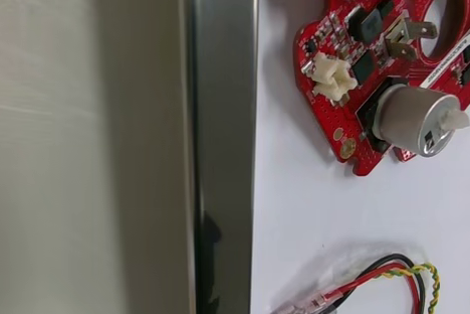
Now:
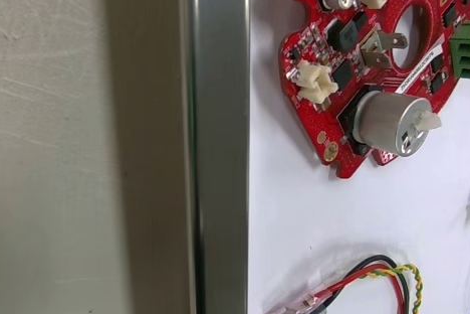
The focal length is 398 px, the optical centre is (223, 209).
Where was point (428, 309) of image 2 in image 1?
out of view
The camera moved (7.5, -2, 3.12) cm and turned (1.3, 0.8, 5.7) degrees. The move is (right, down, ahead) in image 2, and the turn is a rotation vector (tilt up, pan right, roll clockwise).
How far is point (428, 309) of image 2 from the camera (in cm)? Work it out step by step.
Match in image 1: out of view, so can't triangulate
Depth by eye ≈ 19.0 cm
